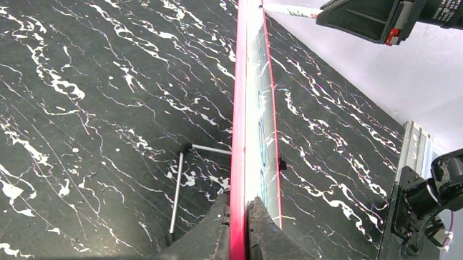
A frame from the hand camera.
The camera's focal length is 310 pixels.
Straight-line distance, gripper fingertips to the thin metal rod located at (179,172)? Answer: I'd put it at 286 mm.
